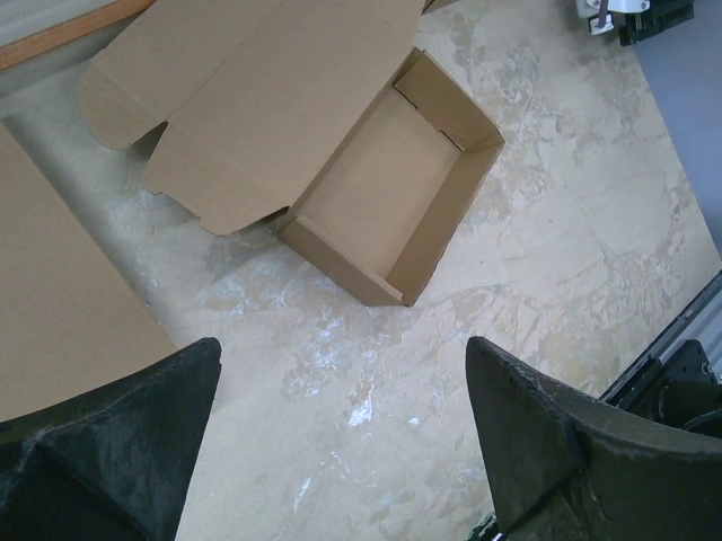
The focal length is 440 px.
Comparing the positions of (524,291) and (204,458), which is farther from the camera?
(524,291)

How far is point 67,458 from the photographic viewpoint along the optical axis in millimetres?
70

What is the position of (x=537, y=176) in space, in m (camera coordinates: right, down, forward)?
(0.178, -0.102, 0.454)

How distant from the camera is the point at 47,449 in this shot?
66 mm

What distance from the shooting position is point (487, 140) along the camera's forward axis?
0.380 m

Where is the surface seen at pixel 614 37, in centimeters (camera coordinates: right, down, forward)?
(31.5, -30.1, 55.2)

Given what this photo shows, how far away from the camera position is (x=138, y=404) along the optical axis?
9.3 cm

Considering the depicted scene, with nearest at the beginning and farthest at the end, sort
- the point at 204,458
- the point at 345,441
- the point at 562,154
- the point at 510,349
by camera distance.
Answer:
the point at 204,458 → the point at 345,441 → the point at 510,349 → the point at 562,154

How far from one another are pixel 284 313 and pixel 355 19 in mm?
224

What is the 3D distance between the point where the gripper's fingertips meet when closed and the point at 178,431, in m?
0.056

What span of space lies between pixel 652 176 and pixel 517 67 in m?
0.240

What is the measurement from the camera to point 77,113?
27.4 centimetres

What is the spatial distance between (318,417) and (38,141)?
253 millimetres

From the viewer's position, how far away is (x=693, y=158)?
0.590 meters

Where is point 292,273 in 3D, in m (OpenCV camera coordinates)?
(-0.054, -0.001, 0.324)

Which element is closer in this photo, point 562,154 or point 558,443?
point 558,443

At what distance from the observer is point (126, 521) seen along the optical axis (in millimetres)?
89

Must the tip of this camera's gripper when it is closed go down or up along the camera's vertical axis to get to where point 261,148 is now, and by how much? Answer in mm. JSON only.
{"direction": "up", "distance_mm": 106}

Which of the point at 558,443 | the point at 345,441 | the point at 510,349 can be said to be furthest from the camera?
the point at 510,349

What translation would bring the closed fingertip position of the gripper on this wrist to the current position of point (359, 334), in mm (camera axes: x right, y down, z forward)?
(2, 22, 193)

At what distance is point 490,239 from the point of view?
41.4cm

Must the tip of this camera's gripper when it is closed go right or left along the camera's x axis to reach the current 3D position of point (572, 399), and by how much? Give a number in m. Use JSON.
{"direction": "right", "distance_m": 0.051}

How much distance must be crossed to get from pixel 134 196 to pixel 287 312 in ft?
0.415

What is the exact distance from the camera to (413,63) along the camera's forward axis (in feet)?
1.155

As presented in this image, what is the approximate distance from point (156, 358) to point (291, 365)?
0.312 ft

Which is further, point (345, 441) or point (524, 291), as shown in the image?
point (524, 291)

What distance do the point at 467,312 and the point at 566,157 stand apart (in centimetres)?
22.7
